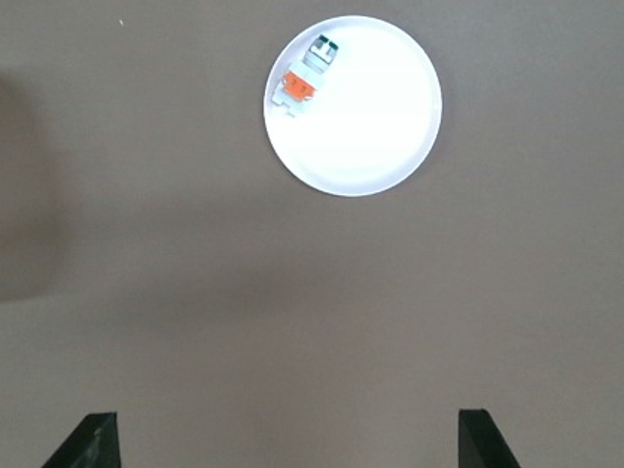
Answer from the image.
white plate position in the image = x=376, y=136
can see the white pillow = no
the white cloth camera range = white cloth not visible
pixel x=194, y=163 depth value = 24.7 inches
